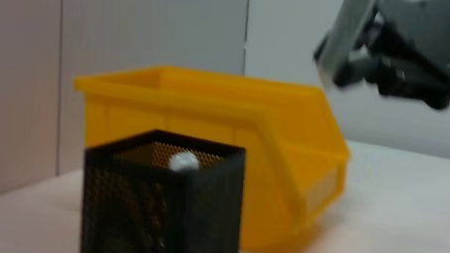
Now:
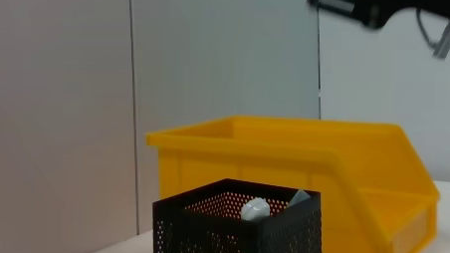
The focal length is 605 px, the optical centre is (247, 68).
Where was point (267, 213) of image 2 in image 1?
[195, 165]
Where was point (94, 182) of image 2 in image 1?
[14, 122]
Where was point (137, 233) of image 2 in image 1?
[57, 174]
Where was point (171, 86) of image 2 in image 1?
[100, 31]
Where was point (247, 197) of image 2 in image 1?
[176, 149]
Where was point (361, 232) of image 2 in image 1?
[279, 186]
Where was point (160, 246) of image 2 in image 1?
[89, 191]
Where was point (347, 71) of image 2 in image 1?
[275, 29]
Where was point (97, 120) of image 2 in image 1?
[21, 59]
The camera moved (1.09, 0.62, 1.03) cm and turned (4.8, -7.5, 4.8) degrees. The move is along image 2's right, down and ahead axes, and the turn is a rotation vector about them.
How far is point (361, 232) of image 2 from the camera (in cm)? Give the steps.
Match in image 1: (279, 186)
Lens distortion: small
Corrected for the turn = (279, 186) rotated by (-4.8, 7.5, -4.8) degrees = (373, 235)
Disparity in x = 373 - 361 = 12 px
Pixels from centre = 373 - 247 = 126 px
Depth = (focal length · move right - pixels from centre · move ahead) / disparity = (605 · 1.09 - 126 · 1.03) / 12 = (659.45 - 129.78) / 12 = 529.67 / 12 = 44.1 cm
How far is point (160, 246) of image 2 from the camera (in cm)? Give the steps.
Match in image 1: (89, 191)
Lens distortion: small
Corrected for the turn = (89, 191) rotated by (-4.8, 7.5, -4.8) degrees = (182, 251)
Disparity in x = 182 - 160 = 22 px
Pixels from centre = 182 - 247 = -65 px
Depth = (focal length · move right - pixels from centre · move ahead) / disparity = (605 · 1.09 - (-65) · 1.03) / 22 = (659.45 - (-66.95)) / 22 = 726.4 / 22 = 33.0 cm
